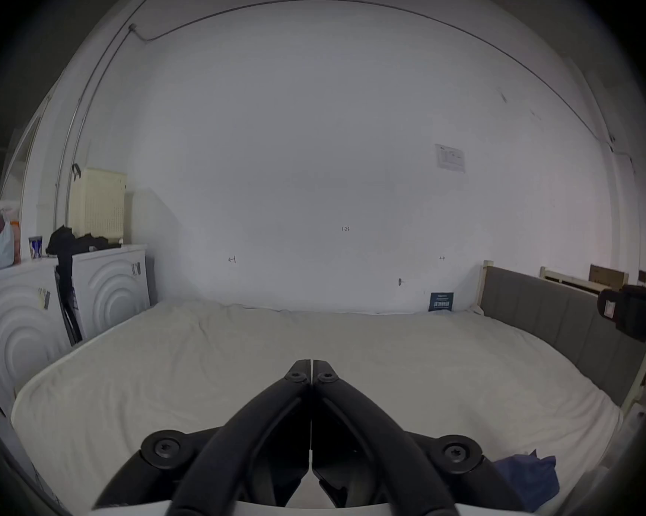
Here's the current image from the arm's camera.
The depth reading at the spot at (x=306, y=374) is 9.0 cm.
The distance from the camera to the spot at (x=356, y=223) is 115.7 cm.
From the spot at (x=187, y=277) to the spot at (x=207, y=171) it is 68.4 cm.
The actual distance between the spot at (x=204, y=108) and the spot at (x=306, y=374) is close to 164.1 cm.
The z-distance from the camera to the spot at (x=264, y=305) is 119.5 cm.
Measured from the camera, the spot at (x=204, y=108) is 105.2 cm away.
